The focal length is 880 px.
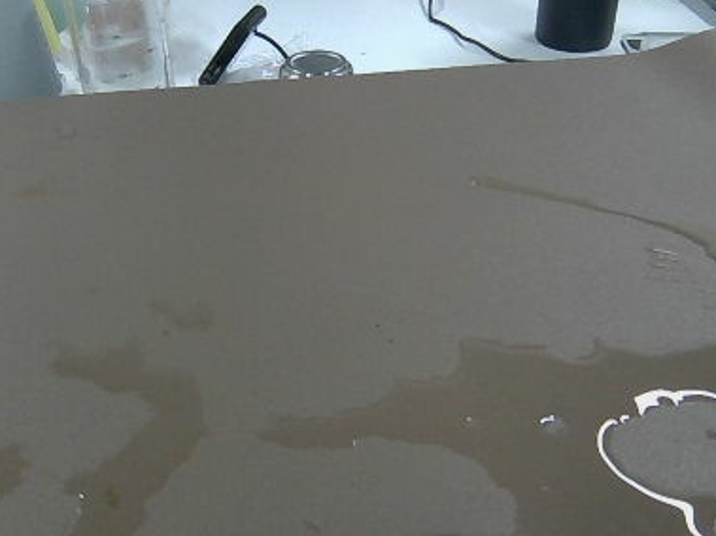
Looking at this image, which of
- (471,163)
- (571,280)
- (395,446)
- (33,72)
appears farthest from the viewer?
(33,72)

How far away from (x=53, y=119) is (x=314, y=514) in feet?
1.009

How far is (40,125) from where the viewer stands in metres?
0.467

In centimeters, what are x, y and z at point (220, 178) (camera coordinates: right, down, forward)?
(-6.6, -4.3, 42.0)

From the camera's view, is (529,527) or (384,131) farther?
(384,131)

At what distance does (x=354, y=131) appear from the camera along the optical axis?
45.8 cm

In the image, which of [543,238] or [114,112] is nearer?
[543,238]

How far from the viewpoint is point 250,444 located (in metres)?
0.278

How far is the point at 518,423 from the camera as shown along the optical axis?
0.285 meters

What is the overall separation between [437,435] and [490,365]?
4.0 centimetres

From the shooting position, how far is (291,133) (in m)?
0.457

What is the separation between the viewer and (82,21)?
1.735 ft

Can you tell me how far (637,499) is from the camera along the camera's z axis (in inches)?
10.22

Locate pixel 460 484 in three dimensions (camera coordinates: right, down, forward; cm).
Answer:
(3.1, 6.5, 26.4)

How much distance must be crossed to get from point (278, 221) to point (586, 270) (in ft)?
0.432

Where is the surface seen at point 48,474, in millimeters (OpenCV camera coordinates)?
(-96, 64, 267)

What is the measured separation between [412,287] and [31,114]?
25.7cm

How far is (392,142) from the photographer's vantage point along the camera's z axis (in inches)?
17.63

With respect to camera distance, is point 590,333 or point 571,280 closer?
point 590,333

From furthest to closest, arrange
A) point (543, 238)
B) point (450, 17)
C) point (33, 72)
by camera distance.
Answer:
point (450, 17) → point (33, 72) → point (543, 238)

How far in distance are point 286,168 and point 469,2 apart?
579 millimetres

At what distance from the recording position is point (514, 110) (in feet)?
1.566

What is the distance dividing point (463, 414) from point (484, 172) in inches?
6.45
